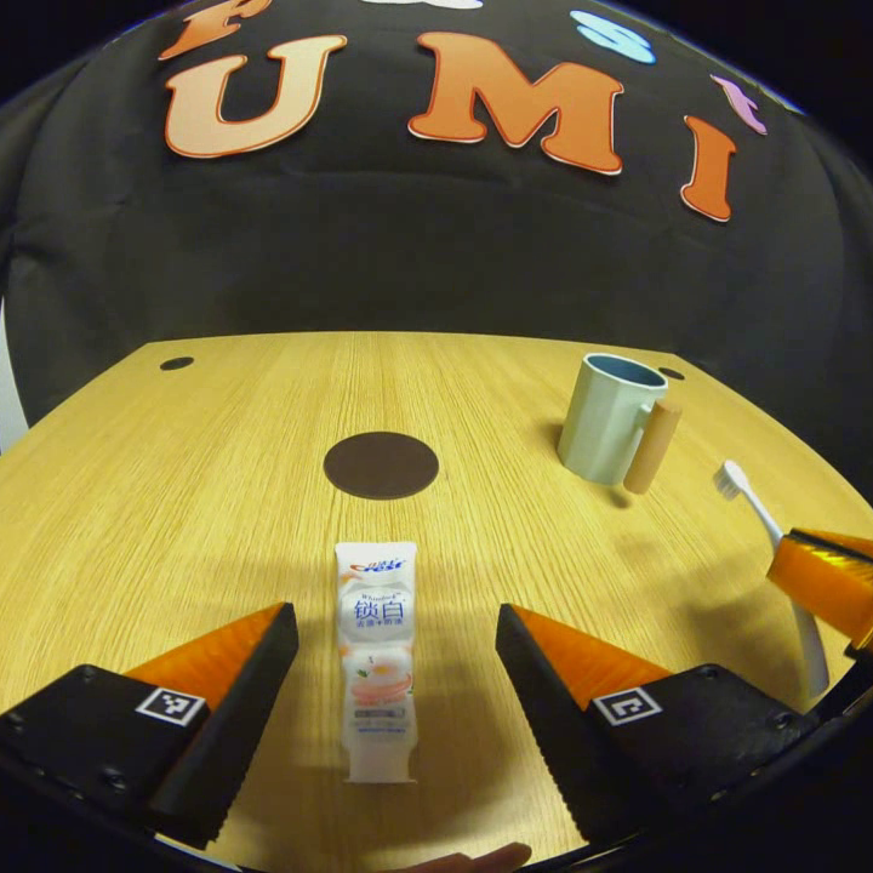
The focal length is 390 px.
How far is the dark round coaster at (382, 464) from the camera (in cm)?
34.6
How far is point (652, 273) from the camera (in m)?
0.581
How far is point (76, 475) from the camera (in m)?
0.307
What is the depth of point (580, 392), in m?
0.301
